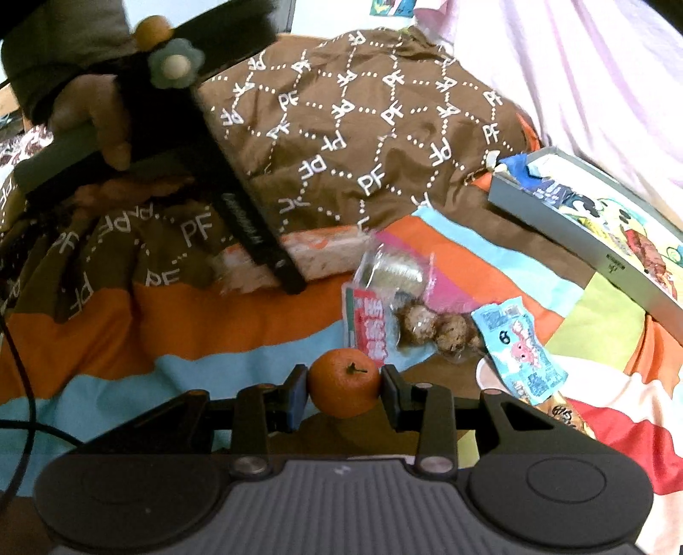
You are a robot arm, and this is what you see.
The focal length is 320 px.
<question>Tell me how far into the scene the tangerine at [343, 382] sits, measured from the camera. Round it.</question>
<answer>5in</answer>
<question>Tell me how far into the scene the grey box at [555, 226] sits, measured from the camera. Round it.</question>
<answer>11in</answer>
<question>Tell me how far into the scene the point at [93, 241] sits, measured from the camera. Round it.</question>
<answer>7in</answer>
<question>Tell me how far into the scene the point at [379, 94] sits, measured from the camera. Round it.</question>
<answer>16in</answer>
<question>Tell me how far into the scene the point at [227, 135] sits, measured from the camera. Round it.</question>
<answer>13in</answer>
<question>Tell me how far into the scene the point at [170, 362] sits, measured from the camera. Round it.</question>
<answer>6in</answer>
